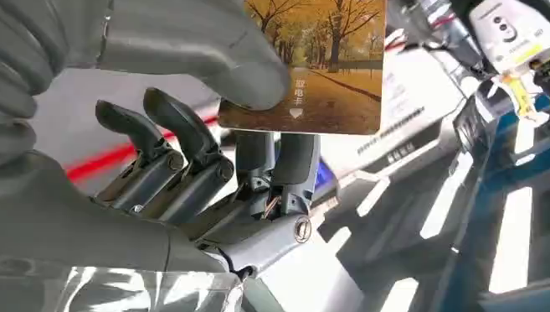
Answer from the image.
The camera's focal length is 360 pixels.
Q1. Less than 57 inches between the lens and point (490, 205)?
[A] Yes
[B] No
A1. [B]

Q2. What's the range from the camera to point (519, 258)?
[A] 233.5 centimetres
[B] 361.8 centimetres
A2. [A]

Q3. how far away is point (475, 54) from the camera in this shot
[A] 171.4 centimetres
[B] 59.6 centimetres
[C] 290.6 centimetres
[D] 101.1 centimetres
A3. [A]

